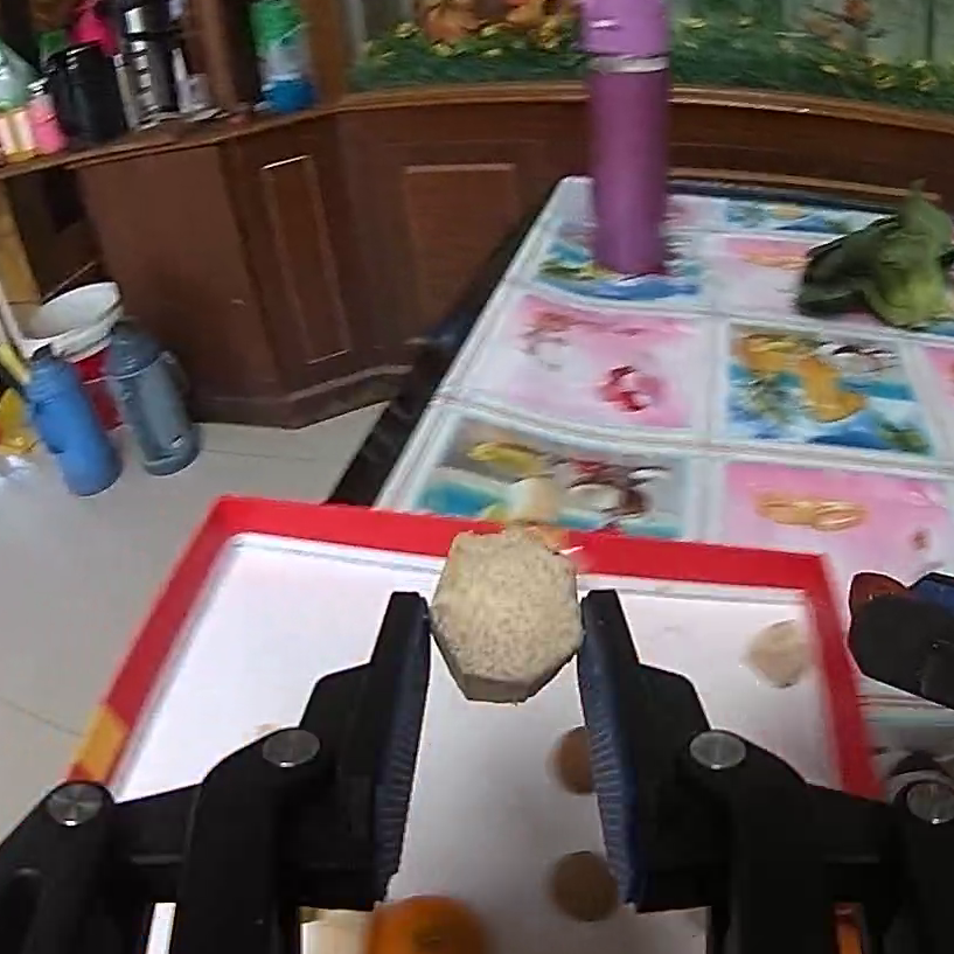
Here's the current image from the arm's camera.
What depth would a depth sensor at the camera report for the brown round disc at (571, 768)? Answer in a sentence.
Its depth is about 9.0 inches.
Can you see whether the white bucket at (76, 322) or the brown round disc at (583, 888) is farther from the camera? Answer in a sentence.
My answer is the white bucket.
